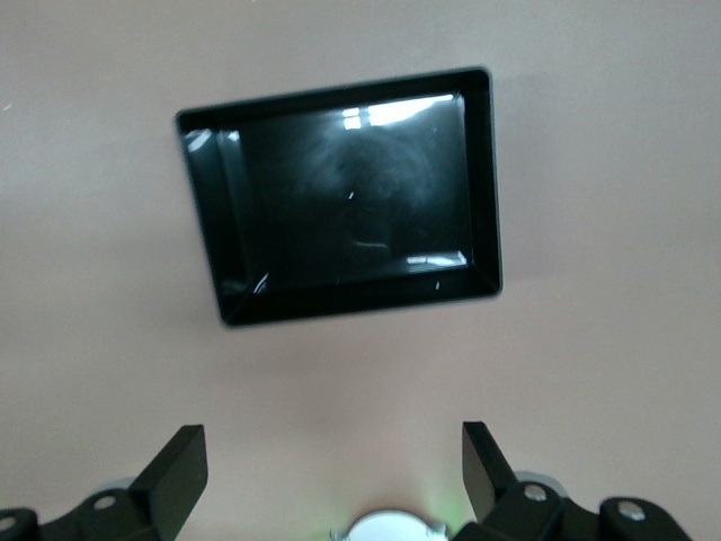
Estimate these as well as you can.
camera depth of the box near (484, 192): 48.8 cm
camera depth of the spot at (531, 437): 64.9 cm
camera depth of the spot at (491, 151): 44.8 cm
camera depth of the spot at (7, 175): 55.7 cm
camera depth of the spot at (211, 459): 67.6 cm
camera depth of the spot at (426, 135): 53.2 cm
